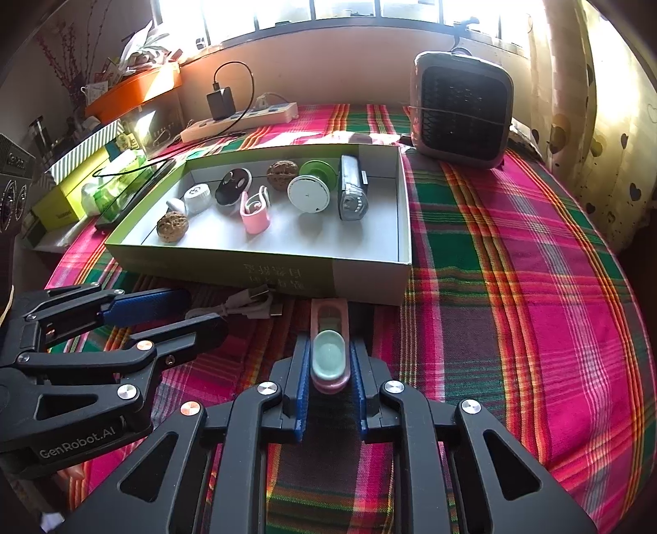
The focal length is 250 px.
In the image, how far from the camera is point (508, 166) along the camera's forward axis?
0.25 meters

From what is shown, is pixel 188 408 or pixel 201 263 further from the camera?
pixel 201 263

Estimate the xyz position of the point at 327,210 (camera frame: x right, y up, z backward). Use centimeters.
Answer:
(0.1, 5.3, -19.9)

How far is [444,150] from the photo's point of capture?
23.3 cm

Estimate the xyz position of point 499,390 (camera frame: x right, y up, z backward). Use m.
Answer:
(0.091, -0.060, -0.100)

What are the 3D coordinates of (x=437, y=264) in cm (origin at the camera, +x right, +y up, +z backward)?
(7.4, 0.7, -15.6)

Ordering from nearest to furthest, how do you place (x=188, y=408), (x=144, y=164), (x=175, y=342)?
(x=188, y=408)
(x=175, y=342)
(x=144, y=164)

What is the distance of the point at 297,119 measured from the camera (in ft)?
1.31

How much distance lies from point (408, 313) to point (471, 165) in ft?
0.70

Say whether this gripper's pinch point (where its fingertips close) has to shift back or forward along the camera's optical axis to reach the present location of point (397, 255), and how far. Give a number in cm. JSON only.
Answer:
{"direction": "forward", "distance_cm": 3.2}

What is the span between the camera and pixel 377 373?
0.288 feet

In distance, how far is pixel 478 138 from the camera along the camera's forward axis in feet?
0.67

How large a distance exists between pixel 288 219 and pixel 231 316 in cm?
9.1

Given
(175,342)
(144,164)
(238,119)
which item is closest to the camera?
(175,342)

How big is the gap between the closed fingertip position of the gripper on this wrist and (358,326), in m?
0.02

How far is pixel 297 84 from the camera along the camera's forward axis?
0.45 m

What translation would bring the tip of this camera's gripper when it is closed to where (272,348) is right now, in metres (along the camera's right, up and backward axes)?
(-0.030, -0.003, -0.002)

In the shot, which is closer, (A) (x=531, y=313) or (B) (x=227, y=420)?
(B) (x=227, y=420)

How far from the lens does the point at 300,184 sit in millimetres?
180

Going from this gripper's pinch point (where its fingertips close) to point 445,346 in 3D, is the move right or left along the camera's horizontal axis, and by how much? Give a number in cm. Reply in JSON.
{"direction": "right", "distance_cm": 6.3}

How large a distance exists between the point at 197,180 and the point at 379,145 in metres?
0.21

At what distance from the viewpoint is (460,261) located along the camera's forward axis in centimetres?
15.6

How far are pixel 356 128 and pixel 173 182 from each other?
0.27m

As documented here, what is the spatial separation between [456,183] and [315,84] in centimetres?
43.7

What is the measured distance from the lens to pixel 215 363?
0.13 meters

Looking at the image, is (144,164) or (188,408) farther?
(144,164)

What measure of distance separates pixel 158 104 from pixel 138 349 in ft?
2.13
